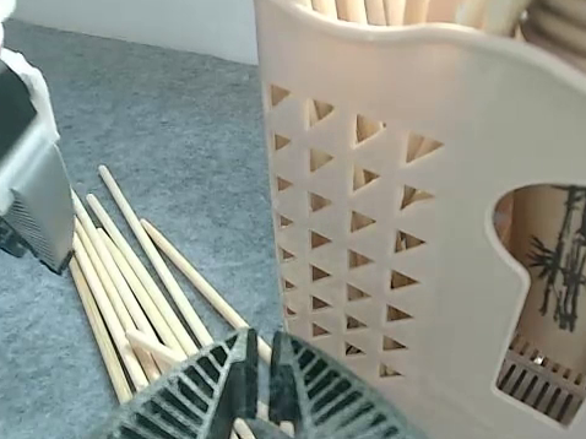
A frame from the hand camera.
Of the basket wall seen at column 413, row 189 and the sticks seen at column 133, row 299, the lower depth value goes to the basket wall.
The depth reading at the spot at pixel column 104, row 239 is 304 millimeters.
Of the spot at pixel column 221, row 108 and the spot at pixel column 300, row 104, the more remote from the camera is the spot at pixel column 221, row 108.
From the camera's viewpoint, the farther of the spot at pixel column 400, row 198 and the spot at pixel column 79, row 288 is the spot at pixel column 79, row 288.
